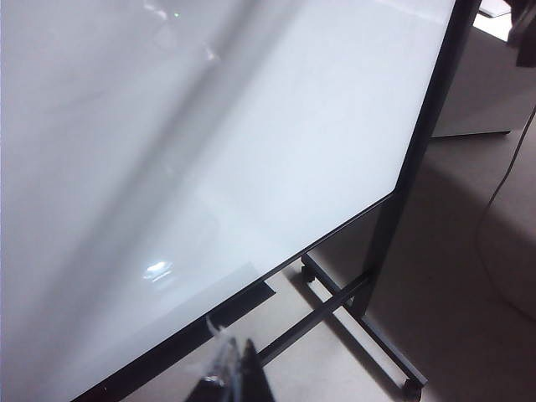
the whiteboard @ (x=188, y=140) forward distance from tips along the tool axis: 11 inches
left or right from the jaws to the whiteboard: Left
